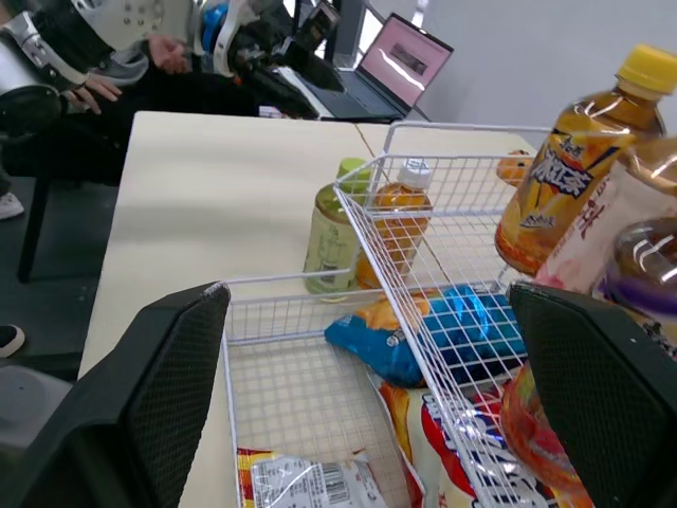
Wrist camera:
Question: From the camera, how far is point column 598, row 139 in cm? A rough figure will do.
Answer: Measured from the camera, point column 598, row 139 is 25 centimeters away.

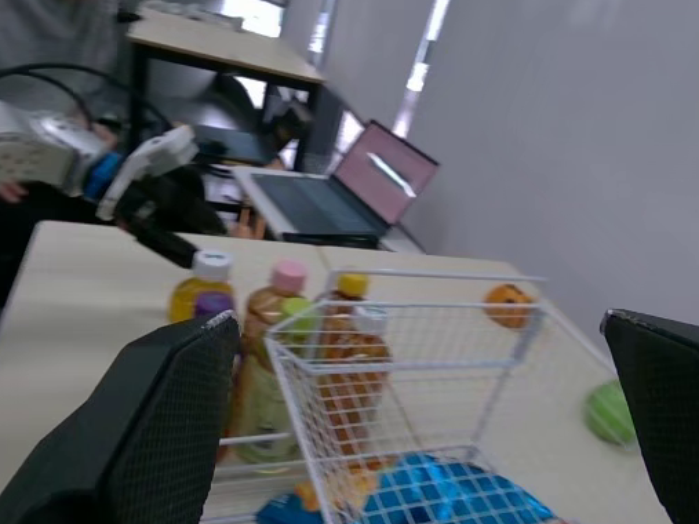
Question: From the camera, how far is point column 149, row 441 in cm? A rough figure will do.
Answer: Measured from the camera, point column 149, row 441 is 6 centimeters away.

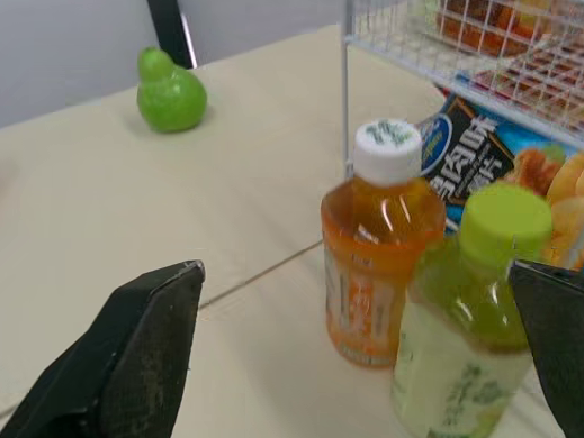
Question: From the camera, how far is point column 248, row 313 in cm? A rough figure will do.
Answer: Measured from the camera, point column 248, row 313 is 32 centimeters away.

